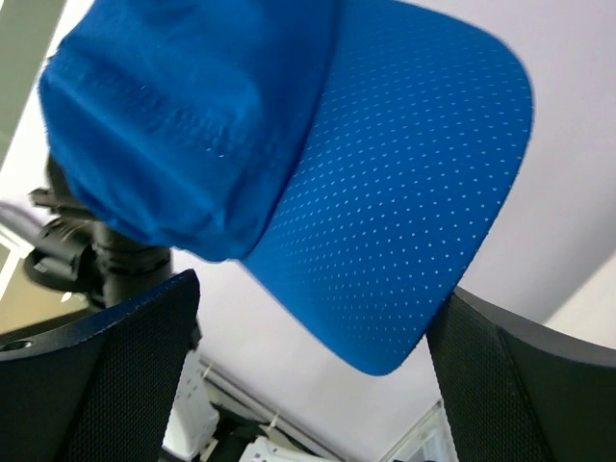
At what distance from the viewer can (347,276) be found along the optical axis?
0.394ft

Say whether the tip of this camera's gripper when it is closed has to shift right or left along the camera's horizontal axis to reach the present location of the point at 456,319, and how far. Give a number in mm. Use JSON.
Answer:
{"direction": "right", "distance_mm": 44}

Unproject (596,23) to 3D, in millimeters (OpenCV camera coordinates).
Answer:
(398, -295, 524)

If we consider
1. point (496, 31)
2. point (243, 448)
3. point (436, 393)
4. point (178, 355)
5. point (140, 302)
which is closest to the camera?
point (140, 302)

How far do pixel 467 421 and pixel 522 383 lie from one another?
35 mm

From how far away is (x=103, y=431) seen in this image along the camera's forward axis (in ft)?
0.273

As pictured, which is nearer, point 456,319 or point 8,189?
point 456,319

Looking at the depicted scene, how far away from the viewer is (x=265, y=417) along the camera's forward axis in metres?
0.713

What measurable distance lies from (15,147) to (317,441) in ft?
2.626

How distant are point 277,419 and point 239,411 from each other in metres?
0.076

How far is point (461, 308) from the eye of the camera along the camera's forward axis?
0.109 metres

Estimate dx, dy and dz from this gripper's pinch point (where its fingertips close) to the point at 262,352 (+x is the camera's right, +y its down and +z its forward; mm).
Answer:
(-93, 206, 556)

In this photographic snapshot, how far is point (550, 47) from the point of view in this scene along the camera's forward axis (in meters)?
0.538

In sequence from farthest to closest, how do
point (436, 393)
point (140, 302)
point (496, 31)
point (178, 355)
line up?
point (436, 393)
point (496, 31)
point (178, 355)
point (140, 302)

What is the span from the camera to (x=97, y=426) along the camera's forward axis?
81 millimetres

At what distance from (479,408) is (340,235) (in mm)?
62

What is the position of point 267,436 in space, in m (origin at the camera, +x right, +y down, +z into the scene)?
(-0.058, 0.260, 0.480)

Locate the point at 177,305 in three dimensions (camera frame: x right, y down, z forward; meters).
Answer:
(-0.046, 0.024, 0.128)

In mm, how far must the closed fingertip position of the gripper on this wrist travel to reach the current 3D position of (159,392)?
66

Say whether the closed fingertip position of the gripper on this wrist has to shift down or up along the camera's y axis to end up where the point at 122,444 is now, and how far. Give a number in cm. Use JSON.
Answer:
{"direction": "down", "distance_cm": 3.5}

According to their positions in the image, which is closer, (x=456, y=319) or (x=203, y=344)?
(x=456, y=319)

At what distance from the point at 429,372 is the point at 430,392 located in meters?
0.039

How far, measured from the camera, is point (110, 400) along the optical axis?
3.38 inches

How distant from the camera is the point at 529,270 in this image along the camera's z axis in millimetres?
605

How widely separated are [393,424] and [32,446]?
2.409ft

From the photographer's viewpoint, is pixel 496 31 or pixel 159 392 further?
pixel 496 31

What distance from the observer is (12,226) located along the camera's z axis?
0.723 metres
